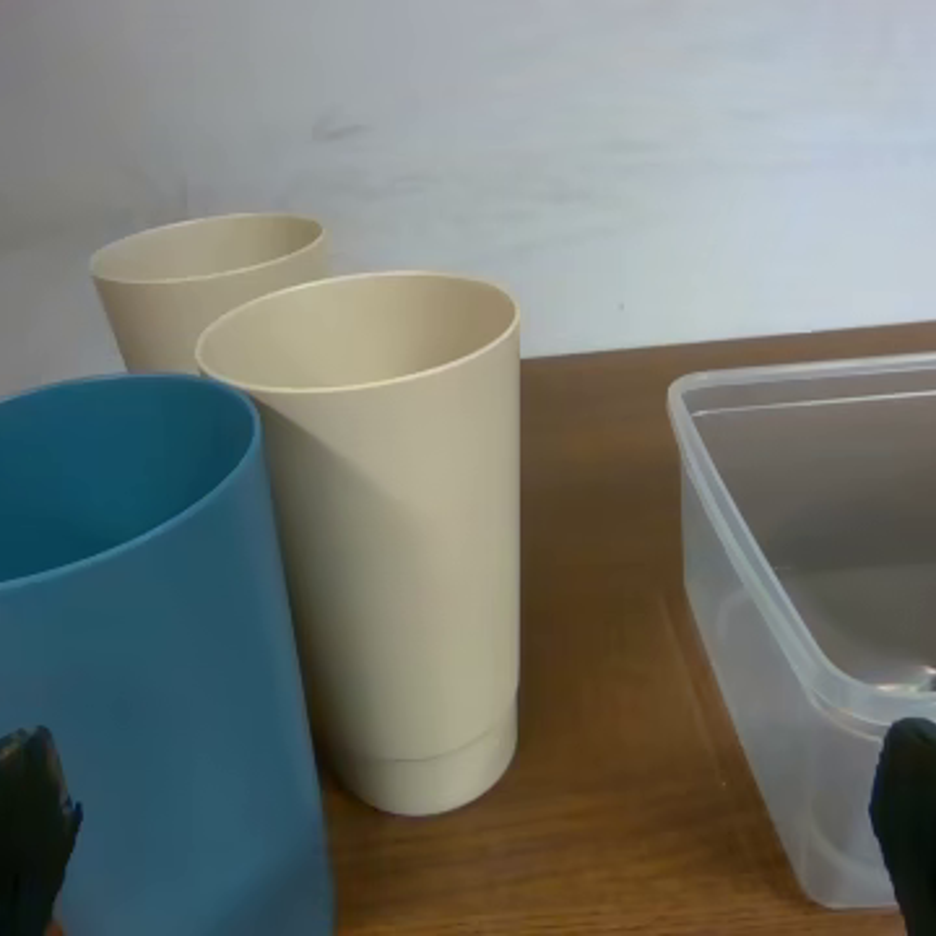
Q: Would taping a card over the left half of the image leave the blue cup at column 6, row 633 mostly uncovered?
A: No.
Q: Seen from the camera, would moving rightward make the gripper's sideways miss of the blue cup worse?
A: Yes.
Q: Say the container at column 833, row 451 is blown leftward. Does it drift toward the middle or the edge of the image?
A: The middle.
